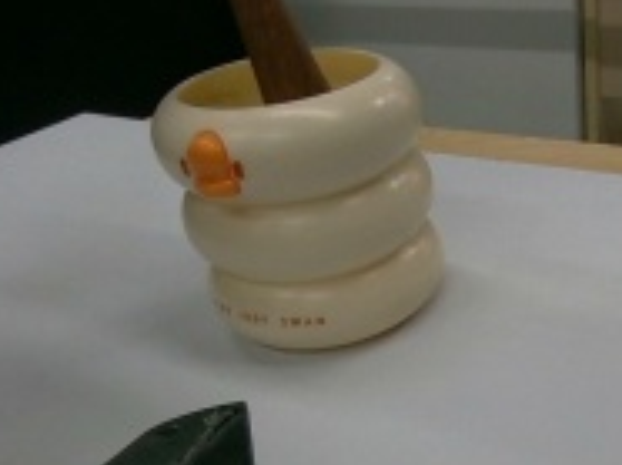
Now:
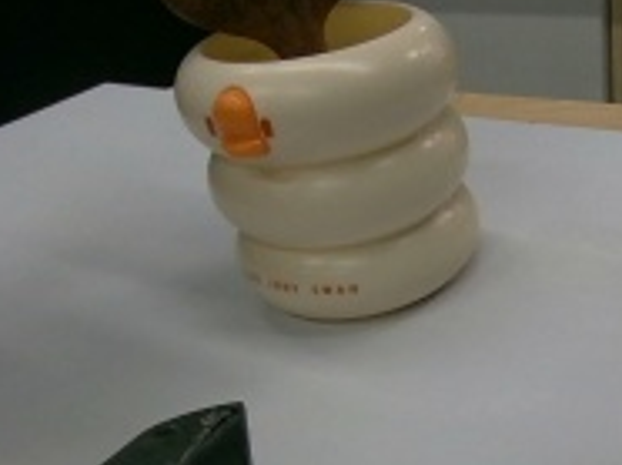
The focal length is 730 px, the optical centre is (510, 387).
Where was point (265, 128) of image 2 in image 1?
[237, 170]
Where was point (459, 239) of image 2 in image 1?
[424, 273]
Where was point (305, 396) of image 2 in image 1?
[273, 424]
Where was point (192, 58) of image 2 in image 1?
[168, 101]
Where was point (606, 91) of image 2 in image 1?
[580, 125]
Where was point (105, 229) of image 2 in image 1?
[79, 259]
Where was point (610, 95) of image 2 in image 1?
[583, 129]
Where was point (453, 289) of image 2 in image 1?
[418, 321]
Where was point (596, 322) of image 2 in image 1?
[554, 354]
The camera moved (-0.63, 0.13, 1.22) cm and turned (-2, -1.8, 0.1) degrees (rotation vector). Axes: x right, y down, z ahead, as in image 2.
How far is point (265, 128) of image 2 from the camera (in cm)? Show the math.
In image 1: (237, 170)
Lens distortion: small
With the camera's turn undone = (237, 170) rotated by (2, 1.8, -0.1) degrees = (260, 145)
Disparity in y = 145 - 128 = 17 px
Pixels from centre = 145 - 387 = -242 px
Depth = (focal length * move down - pixels from centre * move ahead) / disparity = (730 * 0.13 - (-242) * 1.22) / 17 = (94.9 - (-295.24)) / 17 = 390.14 / 17 = 22.9 cm
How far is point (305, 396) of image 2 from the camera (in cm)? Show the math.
In image 1: (273, 424)
Lens distortion: small
With the camera's turn undone = (273, 424) rotated by (2, 1.8, -0.1) degrees = (298, 399)
Disparity in x = 298 - 305 = -7 px, too small to triangulate
Estimated depth: about 25.9 cm
